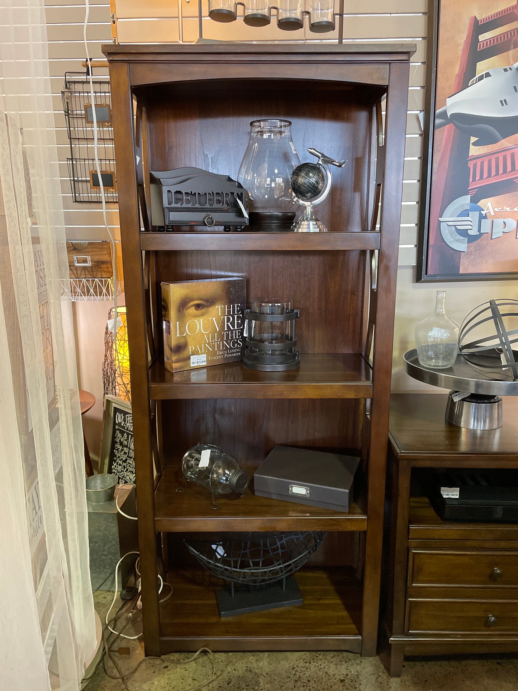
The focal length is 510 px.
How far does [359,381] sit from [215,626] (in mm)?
918

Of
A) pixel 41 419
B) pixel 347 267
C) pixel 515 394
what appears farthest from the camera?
pixel 347 267

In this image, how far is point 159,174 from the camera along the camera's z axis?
1373 millimetres

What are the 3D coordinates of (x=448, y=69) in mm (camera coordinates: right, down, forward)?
(612, -890, 1648)

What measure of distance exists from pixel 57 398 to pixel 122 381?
847 millimetres

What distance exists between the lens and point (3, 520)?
1.00 m

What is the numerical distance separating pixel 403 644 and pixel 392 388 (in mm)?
828

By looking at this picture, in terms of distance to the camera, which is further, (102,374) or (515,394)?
(102,374)

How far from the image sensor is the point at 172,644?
5.24 feet

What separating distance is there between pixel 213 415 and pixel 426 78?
4.34 feet

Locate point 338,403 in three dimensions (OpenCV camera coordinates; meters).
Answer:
(0.28, 0.20, 1.76)

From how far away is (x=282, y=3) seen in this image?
135 cm

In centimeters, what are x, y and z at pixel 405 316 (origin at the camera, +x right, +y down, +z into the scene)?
(53, -11, 185)

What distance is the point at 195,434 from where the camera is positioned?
1.79 metres

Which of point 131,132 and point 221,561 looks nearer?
point 131,132

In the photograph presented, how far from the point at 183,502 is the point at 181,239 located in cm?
79

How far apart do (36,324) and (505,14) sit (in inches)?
66.6

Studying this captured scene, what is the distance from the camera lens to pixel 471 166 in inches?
66.9

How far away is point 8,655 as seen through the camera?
1030 mm

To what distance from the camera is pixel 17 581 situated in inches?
40.3

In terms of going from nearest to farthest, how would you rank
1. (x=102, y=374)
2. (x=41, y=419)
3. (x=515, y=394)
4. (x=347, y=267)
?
1. (x=41, y=419)
2. (x=515, y=394)
3. (x=347, y=267)
4. (x=102, y=374)

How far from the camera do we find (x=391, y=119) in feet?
4.21

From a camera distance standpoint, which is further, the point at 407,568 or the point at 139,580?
the point at 139,580
